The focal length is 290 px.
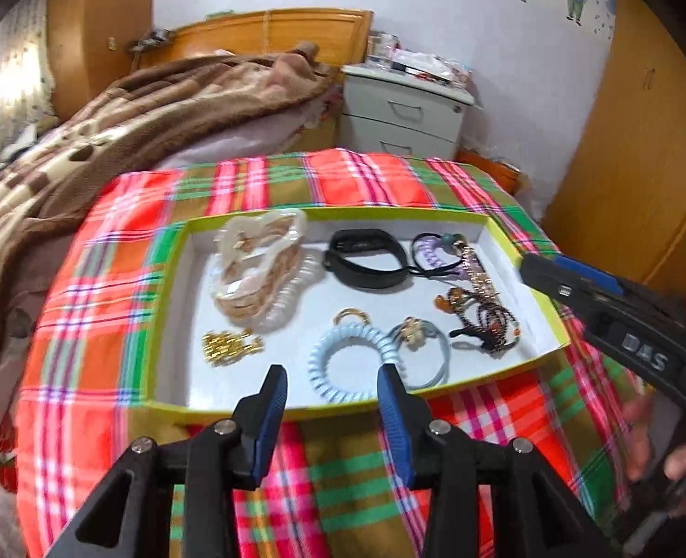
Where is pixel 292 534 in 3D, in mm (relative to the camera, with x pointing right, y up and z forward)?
(-24, -129, 101)

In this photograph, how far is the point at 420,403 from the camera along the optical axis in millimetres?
90

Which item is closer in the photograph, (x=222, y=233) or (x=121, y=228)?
(x=222, y=233)

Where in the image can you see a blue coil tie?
[349,364]

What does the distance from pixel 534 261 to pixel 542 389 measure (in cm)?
11.3

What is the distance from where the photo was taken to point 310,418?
0.478ft

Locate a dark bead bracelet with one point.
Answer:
[486, 318]

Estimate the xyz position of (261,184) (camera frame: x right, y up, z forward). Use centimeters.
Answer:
(-8.7, 10.2, 28.8)

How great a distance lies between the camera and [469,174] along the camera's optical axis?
1.301 ft

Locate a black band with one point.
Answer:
(364,264)

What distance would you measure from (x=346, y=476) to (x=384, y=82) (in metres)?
0.913

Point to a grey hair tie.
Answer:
(423, 346)

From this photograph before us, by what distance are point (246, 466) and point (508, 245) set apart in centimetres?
26.0

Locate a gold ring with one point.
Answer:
(351, 312)

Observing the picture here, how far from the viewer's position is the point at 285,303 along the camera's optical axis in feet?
0.635

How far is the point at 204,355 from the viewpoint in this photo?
0.159 m

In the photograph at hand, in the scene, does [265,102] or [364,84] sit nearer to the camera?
[265,102]

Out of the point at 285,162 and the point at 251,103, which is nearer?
the point at 285,162

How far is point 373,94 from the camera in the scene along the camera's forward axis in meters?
0.743

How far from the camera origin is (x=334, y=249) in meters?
0.220

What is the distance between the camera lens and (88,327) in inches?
6.13

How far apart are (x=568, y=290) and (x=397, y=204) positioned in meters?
0.212

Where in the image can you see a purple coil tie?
(431,255)
